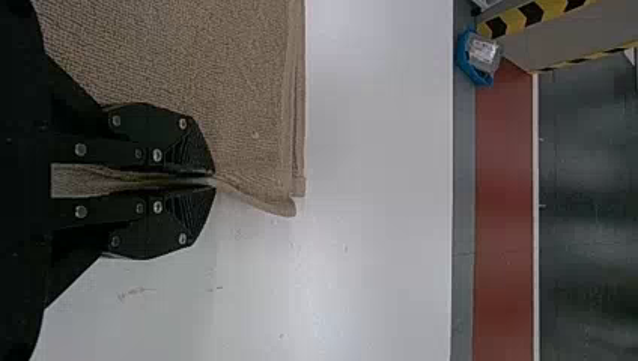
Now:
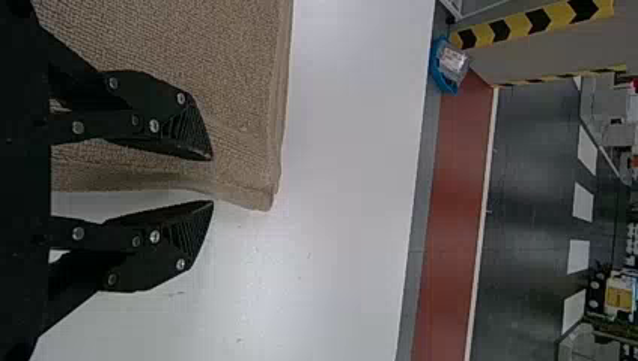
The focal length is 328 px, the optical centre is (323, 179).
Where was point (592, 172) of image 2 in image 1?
out of view
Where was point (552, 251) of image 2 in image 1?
[624, 246]
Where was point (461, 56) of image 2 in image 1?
[491, 46]
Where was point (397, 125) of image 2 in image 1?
[424, 115]
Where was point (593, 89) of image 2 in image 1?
out of view
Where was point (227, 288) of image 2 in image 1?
[259, 291]
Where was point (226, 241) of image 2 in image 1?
[254, 243]
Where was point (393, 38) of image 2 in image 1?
[410, 27]
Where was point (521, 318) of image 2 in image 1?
[595, 321]
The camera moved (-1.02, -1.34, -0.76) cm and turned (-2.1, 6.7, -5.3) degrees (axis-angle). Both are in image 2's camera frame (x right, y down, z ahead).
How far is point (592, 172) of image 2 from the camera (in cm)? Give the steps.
In image 1: out of view, so can't triangulate
Estimated depth: about 644.2 cm
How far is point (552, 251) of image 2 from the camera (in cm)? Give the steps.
In image 1: (624, 246)
Lens distortion: small
With the camera's turn undone = (624, 246) rotated by (2.1, -6.7, 5.3) degrees = (552, 251)
Shift in x = 552 - 552 = 0 px, too small to triangulate
Estimated depth: about 456.5 cm
